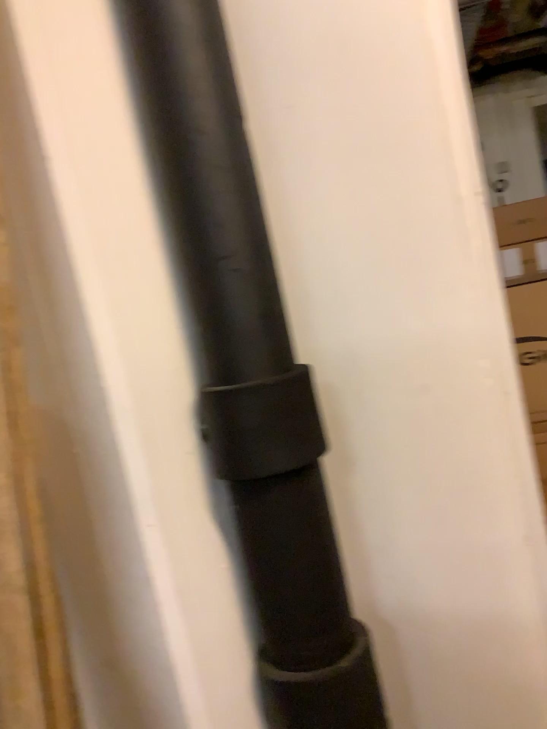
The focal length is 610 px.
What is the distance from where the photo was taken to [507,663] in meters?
1.15

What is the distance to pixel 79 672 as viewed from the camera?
106 centimetres

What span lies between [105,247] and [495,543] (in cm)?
85

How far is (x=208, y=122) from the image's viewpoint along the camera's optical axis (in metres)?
0.90

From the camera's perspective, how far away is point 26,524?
2.33ft

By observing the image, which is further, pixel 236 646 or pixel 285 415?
pixel 236 646

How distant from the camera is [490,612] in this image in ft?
3.74

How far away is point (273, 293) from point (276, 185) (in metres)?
0.30

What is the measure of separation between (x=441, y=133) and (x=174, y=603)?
0.88 m

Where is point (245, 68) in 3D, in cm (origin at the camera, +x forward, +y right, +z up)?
(112, -5, 53)

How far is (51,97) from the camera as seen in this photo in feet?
2.82

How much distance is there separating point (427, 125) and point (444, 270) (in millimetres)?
241

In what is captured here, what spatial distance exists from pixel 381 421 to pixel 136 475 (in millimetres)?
483

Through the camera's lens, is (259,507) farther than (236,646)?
No

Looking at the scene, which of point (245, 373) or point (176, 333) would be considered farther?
point (176, 333)

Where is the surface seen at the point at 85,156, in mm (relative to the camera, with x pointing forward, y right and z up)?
(895, -274, 294)

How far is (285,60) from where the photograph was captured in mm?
1089

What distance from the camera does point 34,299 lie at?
3.10 ft

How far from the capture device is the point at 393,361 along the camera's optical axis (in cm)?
112

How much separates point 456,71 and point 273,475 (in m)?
0.76

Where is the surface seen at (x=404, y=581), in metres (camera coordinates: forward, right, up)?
(1.22, 0.27, -0.45)
